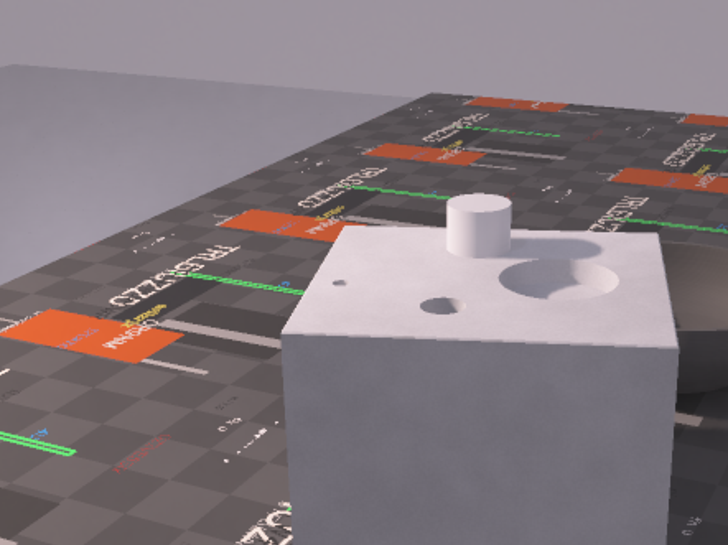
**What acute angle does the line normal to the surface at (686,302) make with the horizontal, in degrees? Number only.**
41

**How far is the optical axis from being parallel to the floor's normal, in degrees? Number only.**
70

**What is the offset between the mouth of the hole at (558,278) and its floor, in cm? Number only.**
0.8

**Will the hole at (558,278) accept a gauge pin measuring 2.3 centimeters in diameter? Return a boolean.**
true

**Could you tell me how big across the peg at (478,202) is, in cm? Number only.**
2.1

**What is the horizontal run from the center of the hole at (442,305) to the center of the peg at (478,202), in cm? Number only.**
5.3

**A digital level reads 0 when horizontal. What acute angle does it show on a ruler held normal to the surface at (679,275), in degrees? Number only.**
18

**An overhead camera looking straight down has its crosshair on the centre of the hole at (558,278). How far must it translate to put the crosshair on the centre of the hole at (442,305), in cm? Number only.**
4.1

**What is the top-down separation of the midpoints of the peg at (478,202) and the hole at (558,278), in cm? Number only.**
3.7

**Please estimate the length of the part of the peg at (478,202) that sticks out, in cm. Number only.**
1.5

